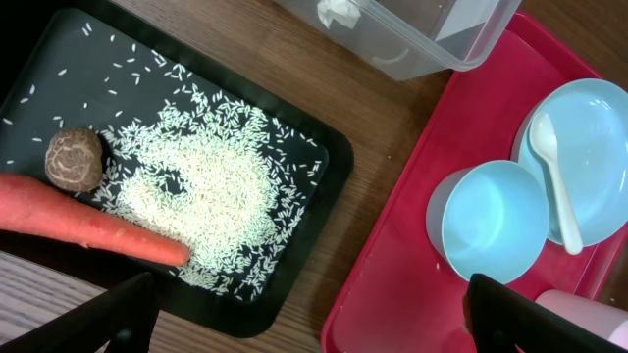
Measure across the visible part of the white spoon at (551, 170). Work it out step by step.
Physical size ~ 15.4 cm
Endpoints: (536, 116), (576, 254)
Apparent size = sqrt((576 - 536)**2 + (254 - 116)**2) = 144 px
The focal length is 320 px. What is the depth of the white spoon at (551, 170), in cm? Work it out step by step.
Depth = focal length * physical size / apparent size = 320 * 15.4 / 144 = 34.2 cm
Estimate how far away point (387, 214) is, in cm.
31.7
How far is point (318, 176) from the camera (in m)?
0.300
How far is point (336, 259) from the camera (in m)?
0.312
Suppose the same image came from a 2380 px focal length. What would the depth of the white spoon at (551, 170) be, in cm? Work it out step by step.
Depth = focal length * physical size / apparent size = 2380 * 15.4 / 144 = 254.5 cm
